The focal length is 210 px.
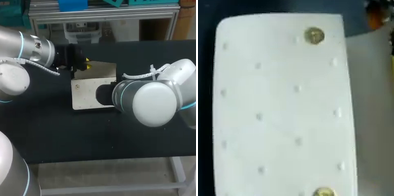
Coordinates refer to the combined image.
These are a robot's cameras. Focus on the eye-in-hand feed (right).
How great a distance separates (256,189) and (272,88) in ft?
0.292

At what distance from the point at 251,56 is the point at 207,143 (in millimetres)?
99

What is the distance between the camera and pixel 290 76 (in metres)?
0.193

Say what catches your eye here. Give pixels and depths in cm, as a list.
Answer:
- bag (281,122): 18.4 cm

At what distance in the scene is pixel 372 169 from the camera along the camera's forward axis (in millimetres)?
205

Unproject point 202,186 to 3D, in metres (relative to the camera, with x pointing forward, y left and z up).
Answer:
(0.190, 0.095, -0.087)

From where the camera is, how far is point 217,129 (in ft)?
0.594

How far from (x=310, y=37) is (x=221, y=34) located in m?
0.087

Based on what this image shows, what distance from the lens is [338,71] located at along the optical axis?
195 millimetres

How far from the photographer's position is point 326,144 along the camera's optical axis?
0.591ft

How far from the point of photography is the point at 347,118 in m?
0.186

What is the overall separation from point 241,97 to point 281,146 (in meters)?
0.057

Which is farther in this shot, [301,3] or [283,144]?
[301,3]

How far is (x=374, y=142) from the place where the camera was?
0.679ft

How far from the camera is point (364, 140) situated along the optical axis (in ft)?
0.711

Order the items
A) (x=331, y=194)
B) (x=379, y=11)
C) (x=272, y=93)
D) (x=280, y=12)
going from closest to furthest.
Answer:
(x=331, y=194) → (x=272, y=93) → (x=280, y=12) → (x=379, y=11)

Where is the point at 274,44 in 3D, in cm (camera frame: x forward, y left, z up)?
(19.8, 2.0, 5.1)
